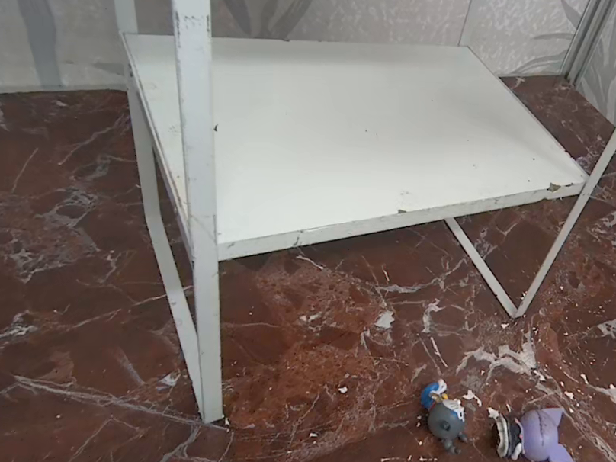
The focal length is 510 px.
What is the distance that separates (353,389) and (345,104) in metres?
0.207

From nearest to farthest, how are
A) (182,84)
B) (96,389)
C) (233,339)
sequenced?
(182,84) → (96,389) → (233,339)

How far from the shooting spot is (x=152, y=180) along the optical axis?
50.0 cm

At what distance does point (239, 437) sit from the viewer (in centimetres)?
38.6

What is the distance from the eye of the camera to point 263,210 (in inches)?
11.99

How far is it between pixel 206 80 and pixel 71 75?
1.689 feet

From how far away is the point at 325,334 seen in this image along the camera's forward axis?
17.77 inches

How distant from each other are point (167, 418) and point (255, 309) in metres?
0.105

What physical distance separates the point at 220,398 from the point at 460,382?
0.631ft

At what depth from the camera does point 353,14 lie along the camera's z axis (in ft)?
2.421

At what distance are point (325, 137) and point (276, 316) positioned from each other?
0.167m

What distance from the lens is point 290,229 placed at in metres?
0.296

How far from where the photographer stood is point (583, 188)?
36.8 cm

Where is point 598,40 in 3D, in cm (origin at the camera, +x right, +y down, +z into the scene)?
(53.2, -33.8, 87.0)

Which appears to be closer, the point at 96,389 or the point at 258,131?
the point at 258,131

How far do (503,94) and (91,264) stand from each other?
37.1 centimetres

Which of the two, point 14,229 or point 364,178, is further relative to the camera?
point 14,229

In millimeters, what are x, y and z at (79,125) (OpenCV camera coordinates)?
(-212, -95, 612)

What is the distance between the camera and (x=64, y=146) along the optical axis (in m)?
0.585

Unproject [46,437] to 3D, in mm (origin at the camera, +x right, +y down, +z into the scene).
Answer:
(-158, 126, 385)

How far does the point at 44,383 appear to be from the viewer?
412 millimetres

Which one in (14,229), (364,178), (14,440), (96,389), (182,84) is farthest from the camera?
(14,229)

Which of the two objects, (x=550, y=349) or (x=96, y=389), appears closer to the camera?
(x=96, y=389)
